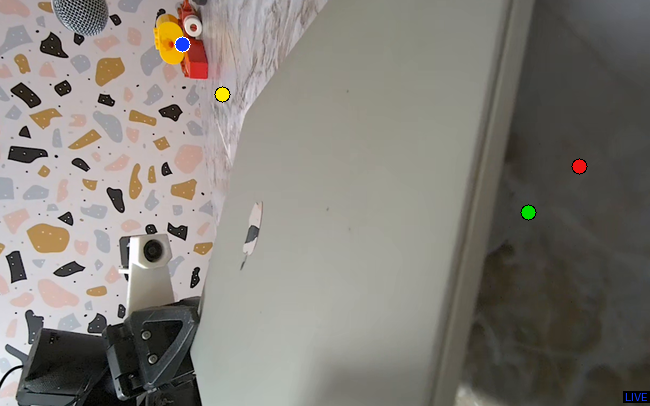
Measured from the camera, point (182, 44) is 24.3 inches away.
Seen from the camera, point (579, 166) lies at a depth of 3.6 inches.
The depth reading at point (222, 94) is 20.0 inches.
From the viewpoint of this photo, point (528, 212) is 4.1 inches away.
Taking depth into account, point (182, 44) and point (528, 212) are 25.1 inches apart.
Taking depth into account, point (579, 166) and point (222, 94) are 18.9 inches apart.
